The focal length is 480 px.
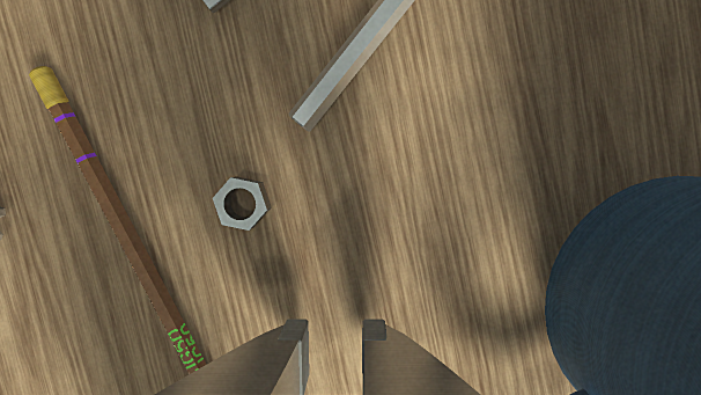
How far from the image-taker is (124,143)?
0.166 m

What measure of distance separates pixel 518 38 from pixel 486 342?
10.5 centimetres

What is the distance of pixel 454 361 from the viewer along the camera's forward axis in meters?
0.170

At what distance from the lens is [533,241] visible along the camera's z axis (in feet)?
0.544

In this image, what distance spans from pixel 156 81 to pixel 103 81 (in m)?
0.018

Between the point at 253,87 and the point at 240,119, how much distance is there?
0.47 inches

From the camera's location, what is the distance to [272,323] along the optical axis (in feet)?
0.557

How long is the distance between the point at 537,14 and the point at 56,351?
205mm

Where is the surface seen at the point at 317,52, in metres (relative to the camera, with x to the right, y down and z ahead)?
(-0.011, -0.049, 0.162)

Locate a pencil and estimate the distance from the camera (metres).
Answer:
(116,216), 0.161 metres

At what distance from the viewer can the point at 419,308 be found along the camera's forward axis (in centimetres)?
16.8

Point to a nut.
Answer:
[229,212]

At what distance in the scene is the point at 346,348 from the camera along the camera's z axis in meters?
0.170

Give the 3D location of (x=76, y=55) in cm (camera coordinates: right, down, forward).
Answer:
(-9.4, -4.9, 16.4)

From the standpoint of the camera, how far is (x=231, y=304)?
0.556 feet

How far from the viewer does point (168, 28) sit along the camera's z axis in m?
0.162
